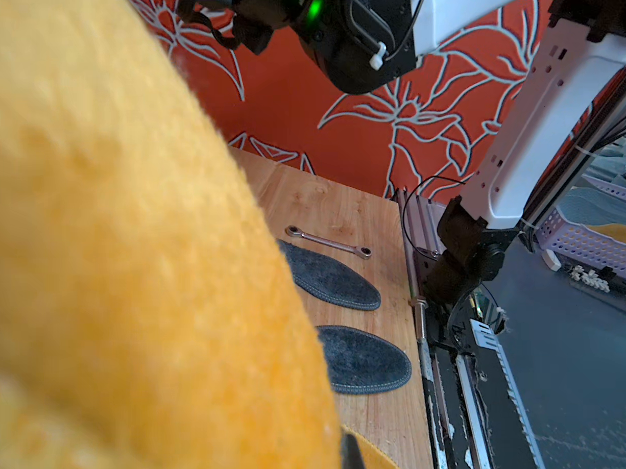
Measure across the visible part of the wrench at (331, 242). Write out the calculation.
Physical size ≈ 14.4 cm
Edge pixels: (286, 228), (371, 255)
Size in pixels = √((371 − 286)² + (255 − 228)²) = 89 px
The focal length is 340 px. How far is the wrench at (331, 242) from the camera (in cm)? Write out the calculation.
Distance from the camera = focal length × physical size / size in pixels = 340 × 14.4 / 89 = 55.0 cm
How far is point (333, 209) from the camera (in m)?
0.63
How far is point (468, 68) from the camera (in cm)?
62.3
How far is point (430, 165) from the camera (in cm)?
72.3
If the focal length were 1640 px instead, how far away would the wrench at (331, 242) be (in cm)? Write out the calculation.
Distance from the camera = focal length × physical size / size in pixels = 1640 × 14.4 / 89 = 265.3 cm
